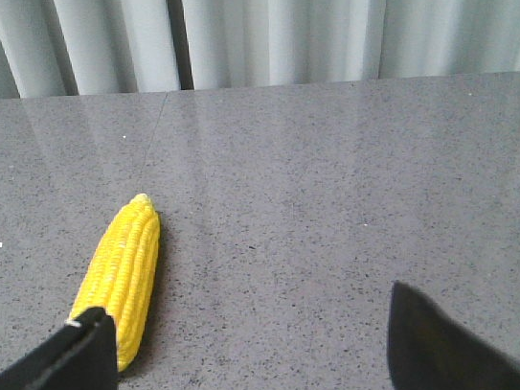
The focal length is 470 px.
Query: In image terms, is the corn left of the end effector? Reply YES or NO.
Result: YES
Query: How far must I push the gripper forward so the fingertips line up with the corn?
Result: ~18 cm
